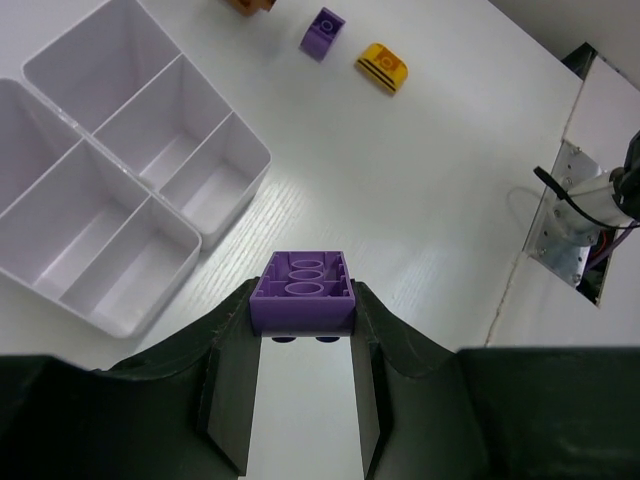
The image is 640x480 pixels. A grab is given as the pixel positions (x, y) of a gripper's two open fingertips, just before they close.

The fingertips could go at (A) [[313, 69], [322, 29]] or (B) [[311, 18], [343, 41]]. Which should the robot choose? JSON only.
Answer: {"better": "A", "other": "misses"}

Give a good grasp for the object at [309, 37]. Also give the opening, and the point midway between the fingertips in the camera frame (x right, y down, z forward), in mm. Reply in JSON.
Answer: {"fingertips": [[299, 33], [332, 56]], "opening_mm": 47, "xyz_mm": [-9, -234, 467]}

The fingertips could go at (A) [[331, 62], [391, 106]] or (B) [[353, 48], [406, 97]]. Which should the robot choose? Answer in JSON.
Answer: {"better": "B", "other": "misses"}

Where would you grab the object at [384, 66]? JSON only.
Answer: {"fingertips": [[355, 55], [404, 89]]}

